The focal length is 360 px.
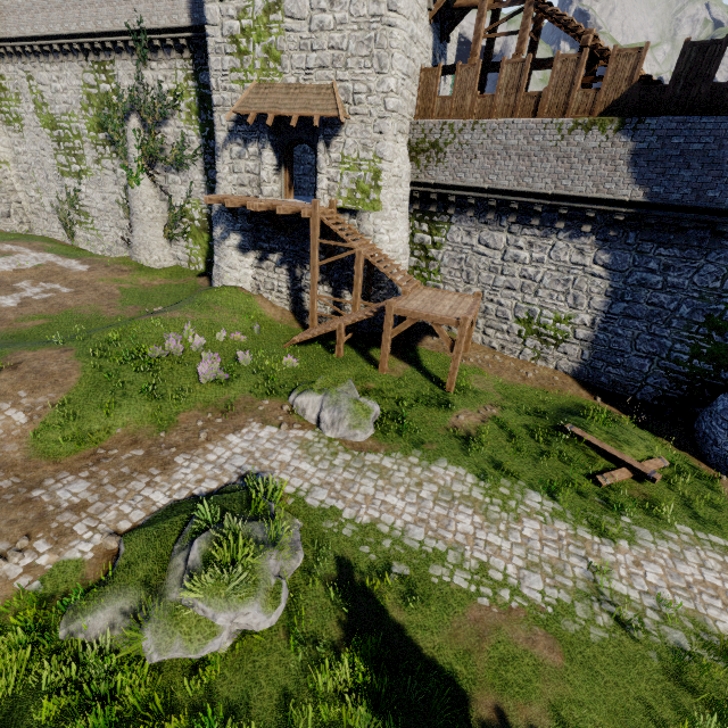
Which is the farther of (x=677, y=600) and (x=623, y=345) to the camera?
(x=623, y=345)

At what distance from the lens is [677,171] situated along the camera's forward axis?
12.3m

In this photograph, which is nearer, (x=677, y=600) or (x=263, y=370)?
(x=677, y=600)

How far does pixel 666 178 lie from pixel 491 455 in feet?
37.1

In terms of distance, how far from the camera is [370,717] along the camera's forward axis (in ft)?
18.8

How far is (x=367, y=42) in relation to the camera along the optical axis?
1479cm

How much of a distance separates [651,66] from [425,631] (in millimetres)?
113766

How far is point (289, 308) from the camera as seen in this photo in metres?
21.1

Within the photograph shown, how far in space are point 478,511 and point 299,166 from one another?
893 inches

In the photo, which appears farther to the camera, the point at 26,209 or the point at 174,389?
the point at 26,209

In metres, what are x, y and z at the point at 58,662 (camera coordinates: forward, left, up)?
(6.21, 5.21, -5.10)

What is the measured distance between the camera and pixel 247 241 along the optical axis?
2091 centimetres

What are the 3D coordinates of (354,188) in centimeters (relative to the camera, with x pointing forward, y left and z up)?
(1725, 46, 833)

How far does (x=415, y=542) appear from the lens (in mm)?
8961

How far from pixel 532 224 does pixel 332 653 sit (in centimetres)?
1655

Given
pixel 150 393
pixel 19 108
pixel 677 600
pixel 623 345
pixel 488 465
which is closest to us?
pixel 677 600

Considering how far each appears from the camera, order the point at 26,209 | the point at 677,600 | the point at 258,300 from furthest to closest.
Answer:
the point at 26,209
the point at 258,300
the point at 677,600

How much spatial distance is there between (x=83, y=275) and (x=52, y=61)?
592 inches

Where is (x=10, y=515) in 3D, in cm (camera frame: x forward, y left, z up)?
(838, 813, -350)

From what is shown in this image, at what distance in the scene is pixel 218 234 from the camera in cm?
2072

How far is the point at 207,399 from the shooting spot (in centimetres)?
1349

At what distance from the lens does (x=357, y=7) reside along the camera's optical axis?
1446 centimetres

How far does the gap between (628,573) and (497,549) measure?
10.0 ft
